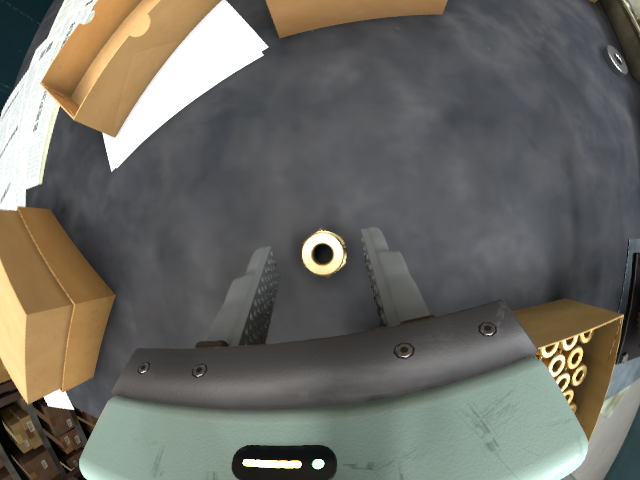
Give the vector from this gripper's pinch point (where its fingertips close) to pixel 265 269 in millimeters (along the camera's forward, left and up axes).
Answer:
(-21, 26, -7)

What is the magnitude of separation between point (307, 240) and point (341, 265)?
2.7 centimetres

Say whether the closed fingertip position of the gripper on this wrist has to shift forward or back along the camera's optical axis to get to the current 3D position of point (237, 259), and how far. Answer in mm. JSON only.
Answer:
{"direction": "forward", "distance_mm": 35}

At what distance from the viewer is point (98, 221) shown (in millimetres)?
202

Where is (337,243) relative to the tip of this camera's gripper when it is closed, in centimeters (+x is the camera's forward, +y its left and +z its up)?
(0.4, -1.1, 0.5)

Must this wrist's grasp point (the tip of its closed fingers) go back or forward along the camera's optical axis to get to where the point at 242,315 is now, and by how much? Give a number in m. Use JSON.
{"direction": "back", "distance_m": 0.053}

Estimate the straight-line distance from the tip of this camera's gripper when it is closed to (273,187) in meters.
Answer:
0.062

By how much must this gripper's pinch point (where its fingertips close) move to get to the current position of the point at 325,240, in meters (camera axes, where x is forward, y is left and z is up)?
(0.004, -0.004, 0.007)

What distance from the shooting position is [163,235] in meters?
0.193

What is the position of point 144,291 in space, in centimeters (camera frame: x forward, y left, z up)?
(19.6, 14.7, -4.3)

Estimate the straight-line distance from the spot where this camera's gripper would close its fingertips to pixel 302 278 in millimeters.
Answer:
37

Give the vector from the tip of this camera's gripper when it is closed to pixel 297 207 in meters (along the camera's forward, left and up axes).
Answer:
(0.030, 0.015, 0.029)

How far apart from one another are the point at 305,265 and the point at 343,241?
2.8 centimetres

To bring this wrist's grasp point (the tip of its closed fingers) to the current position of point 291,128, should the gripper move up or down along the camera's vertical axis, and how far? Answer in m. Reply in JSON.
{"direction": "up", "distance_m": 0.086}

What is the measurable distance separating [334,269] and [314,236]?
0.022 metres

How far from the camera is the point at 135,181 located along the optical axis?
197mm

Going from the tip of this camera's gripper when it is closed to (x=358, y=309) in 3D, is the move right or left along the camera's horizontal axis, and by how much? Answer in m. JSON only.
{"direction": "right", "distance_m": 0.026}

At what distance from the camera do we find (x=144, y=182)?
0.196m

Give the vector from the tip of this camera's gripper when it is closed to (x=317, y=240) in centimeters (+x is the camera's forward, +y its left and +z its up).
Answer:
(0.5, 0.1, 0.7)

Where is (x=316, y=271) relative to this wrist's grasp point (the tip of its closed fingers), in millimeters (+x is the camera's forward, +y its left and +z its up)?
(5, 1, -11)
